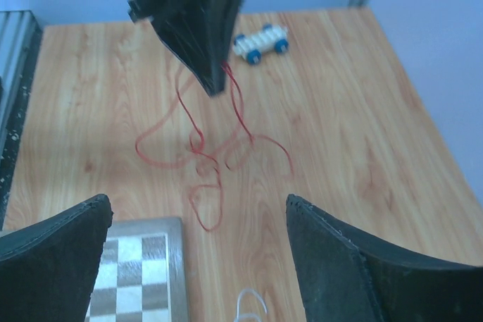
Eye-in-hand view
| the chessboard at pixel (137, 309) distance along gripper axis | 0.7 inches |
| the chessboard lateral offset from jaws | Left by 3.1 inches |
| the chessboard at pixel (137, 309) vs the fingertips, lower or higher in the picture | Lower |
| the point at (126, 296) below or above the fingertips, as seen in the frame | Below |
